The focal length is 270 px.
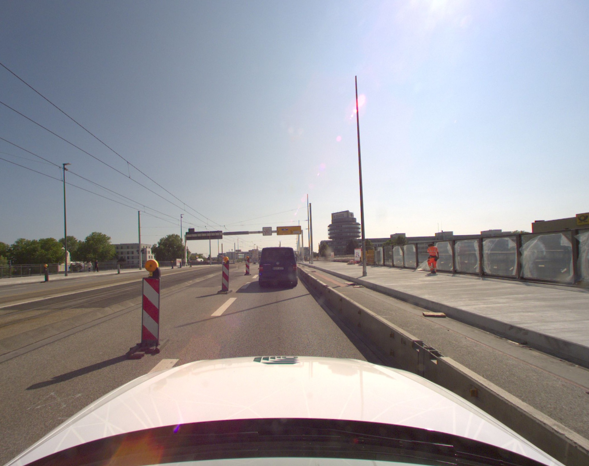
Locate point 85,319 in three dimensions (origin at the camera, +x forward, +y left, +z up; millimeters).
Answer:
(5854, 4908, -1983)

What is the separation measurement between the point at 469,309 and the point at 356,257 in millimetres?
31246

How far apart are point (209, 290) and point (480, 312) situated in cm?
961

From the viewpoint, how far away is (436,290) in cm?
965

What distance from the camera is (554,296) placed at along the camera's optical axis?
7.63 metres

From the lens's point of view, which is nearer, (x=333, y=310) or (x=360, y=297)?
(x=333, y=310)

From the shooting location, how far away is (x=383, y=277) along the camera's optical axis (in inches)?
592

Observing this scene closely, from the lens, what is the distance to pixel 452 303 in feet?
24.2

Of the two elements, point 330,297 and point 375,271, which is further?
point 375,271

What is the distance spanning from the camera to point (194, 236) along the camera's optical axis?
64.6m

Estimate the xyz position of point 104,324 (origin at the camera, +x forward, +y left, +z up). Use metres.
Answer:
(5.72, 4.34, -2.04)

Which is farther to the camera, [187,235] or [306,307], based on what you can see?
[187,235]

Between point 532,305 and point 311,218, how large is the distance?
125 ft

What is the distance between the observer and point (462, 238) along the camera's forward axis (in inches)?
593

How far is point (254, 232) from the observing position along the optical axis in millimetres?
65146

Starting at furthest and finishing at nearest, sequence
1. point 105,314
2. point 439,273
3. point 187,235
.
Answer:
point 187,235 → point 439,273 → point 105,314

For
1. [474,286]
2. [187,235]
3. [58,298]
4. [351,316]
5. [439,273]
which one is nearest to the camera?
[351,316]

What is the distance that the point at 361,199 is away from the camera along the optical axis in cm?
1696

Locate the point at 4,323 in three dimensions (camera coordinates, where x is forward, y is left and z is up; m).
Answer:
(5.27, 6.31, -1.91)

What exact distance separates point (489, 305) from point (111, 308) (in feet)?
32.0

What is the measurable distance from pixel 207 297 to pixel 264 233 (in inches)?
2167

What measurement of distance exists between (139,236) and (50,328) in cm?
4384

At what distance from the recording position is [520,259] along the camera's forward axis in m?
11.5
